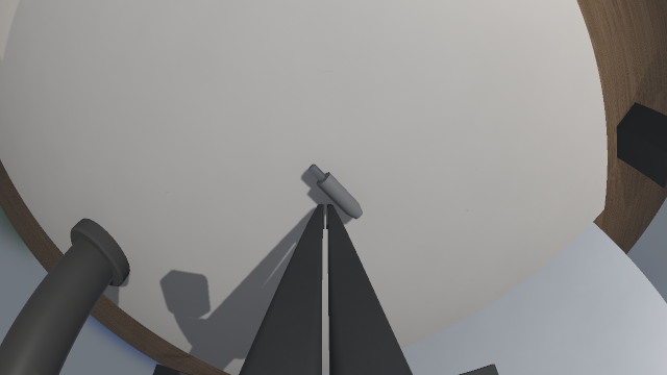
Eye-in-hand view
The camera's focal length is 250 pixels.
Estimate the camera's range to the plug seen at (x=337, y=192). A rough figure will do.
15cm.
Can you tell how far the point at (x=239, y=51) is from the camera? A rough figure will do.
12cm.
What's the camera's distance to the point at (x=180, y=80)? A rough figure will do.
12cm.
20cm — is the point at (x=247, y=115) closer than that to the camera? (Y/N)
Y.
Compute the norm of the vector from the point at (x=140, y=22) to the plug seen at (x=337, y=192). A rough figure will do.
18cm.
